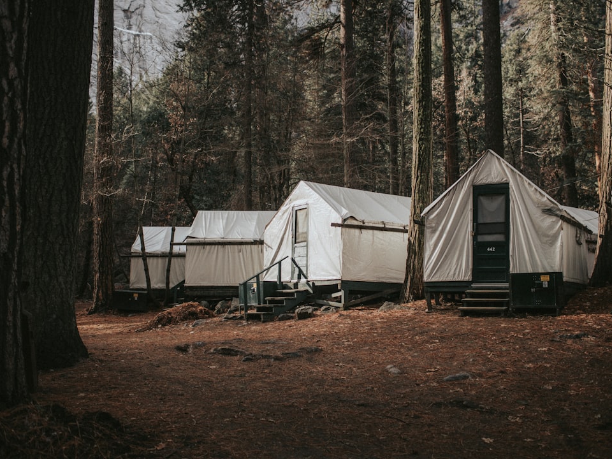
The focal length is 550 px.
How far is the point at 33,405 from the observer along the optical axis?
320cm

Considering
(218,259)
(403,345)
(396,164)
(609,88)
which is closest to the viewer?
(403,345)

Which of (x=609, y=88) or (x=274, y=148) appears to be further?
(x=274, y=148)

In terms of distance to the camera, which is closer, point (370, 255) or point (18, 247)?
point (18, 247)

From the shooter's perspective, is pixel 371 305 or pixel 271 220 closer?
pixel 371 305

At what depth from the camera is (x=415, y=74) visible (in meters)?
11.5

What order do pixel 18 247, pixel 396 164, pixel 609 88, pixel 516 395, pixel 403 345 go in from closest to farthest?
pixel 18 247 → pixel 516 395 → pixel 403 345 → pixel 609 88 → pixel 396 164

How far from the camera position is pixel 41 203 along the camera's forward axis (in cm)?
543

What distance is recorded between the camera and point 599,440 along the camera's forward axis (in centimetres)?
386

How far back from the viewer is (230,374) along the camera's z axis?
5.79 m

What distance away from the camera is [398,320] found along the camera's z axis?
960 centimetres

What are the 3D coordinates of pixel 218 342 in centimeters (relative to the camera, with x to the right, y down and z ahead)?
(-130, 167, 820)

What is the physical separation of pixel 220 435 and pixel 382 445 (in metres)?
1.09

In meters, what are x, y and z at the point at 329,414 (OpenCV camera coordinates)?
(0.19, 1.46, 4.37)

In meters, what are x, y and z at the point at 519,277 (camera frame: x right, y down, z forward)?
(3.59, 0.81, 9.26)

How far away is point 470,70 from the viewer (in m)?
33.9

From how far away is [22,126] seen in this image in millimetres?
3146

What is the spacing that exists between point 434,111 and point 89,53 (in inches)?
840

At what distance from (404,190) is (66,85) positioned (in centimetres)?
1794

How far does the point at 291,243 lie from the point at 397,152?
418 inches

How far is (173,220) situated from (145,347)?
1181cm

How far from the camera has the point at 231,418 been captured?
160 inches

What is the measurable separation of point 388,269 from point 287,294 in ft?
8.37
